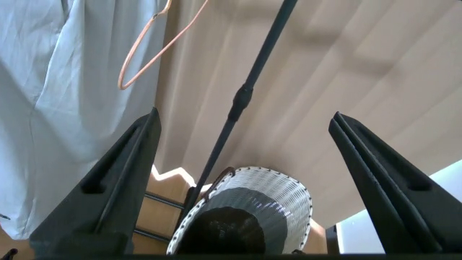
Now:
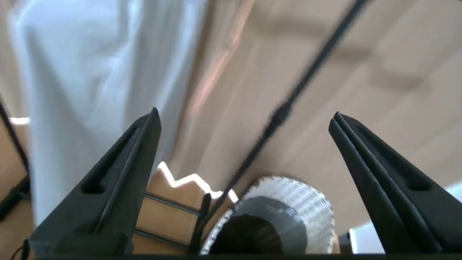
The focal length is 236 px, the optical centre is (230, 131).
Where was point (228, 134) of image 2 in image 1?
[208, 126]
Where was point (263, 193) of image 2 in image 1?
[243, 184]
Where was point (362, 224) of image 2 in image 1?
[347, 218]
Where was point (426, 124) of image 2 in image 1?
[401, 110]
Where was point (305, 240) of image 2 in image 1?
[286, 231]
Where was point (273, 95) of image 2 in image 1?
hidden
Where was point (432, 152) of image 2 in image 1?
[409, 139]
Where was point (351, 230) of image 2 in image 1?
[338, 223]
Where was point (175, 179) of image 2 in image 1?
[160, 172]
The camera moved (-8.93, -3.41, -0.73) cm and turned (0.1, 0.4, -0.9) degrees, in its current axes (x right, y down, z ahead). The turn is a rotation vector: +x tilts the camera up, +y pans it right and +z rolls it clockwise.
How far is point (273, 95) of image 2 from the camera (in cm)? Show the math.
Same point in image 1: hidden, so can't triangulate
Depth by eye: about 81.5 cm
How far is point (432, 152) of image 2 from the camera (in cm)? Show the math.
Same point in image 1: (409, 139)
Lens distortion: small
Without the rotation = (409, 139) rotated by (-0.1, -0.4, 0.9) degrees = (406, 142)
Disparity in x = 406 - 432 = -26 px
Pixels from centre = 406 - 230 = 176 px
Depth = (focal length * move right - pixels from centre * move ahead) / disparity = (236 * (-8.93) - 176 * (-0.73)) / (-26) = (-2107.48 - (-128.48)) / (-26) = -1979 / (-26) = 76.1 cm
